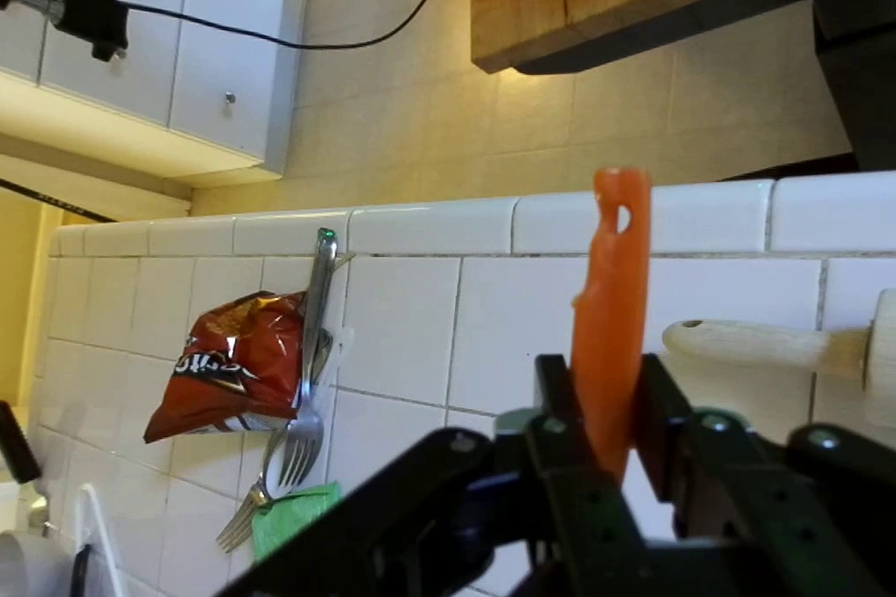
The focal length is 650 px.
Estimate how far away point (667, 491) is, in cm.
14.0
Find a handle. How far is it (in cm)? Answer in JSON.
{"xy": [16, 451], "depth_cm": 82.0}
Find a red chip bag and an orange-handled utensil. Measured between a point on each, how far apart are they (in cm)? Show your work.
Red chip bag: pixel (235, 381), depth ≈ 48.1 cm
Orange-handled utensil: pixel (610, 304), depth ≈ 15.5 cm
Gap in the image plane ≈ 22.1 cm
Depth gap = 48.1 - 15.5 = 32.6 cm
Total distance = √(gap in the image plane² + depth gap²) = √(22.1² + 32.6²) = 39.4 cm
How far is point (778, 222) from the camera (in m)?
0.326
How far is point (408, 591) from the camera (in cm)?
10.2
